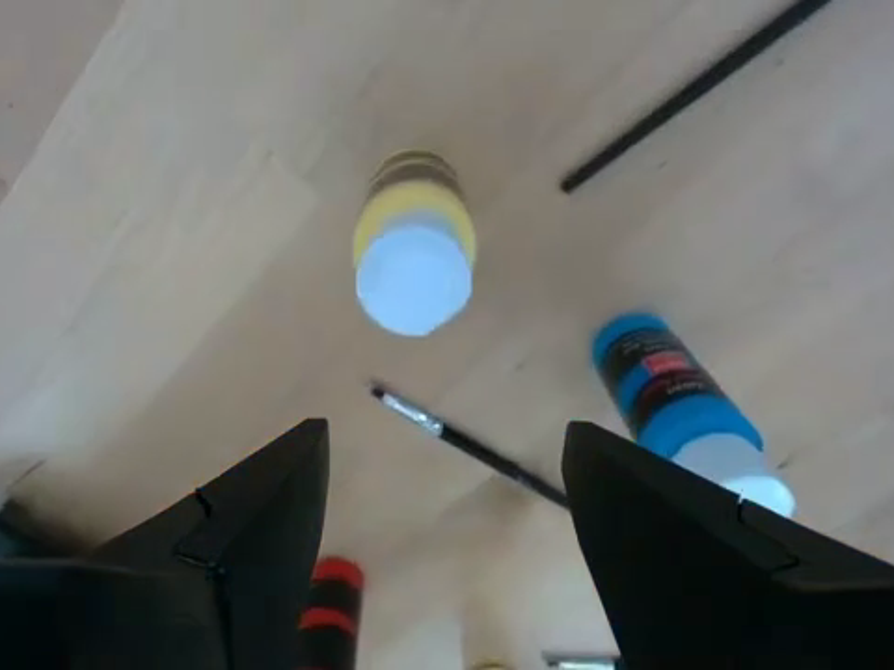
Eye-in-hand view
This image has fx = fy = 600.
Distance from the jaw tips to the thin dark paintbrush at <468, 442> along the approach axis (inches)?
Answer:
5.8 inches
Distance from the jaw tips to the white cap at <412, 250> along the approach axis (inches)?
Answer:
1.5 inches
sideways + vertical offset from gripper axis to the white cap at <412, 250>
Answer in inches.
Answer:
left: 0.2 inches / up: 1.1 inches
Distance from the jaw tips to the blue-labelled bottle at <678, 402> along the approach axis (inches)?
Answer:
3.0 inches
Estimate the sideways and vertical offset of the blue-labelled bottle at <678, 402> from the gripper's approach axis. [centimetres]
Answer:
right: 8.1 centimetres / down: 2.8 centimetres
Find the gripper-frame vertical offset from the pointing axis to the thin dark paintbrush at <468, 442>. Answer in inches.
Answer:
down: 3.2 inches
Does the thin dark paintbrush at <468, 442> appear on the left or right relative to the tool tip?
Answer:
right
